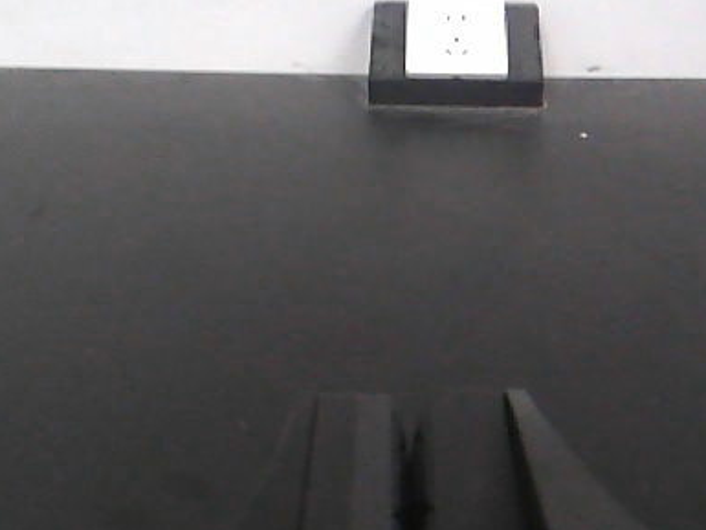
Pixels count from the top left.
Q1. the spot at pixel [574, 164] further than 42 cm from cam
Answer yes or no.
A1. yes

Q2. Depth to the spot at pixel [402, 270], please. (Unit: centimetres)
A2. 50.8 cm.

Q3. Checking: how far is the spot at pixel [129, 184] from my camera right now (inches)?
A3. The spot at pixel [129, 184] sits about 24.3 in away.

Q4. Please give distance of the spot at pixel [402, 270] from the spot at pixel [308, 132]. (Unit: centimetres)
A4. The distance is about 22.7 cm.

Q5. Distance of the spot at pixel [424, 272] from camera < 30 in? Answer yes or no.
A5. yes

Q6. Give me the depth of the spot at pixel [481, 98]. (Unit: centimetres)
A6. 74.4 cm or so.

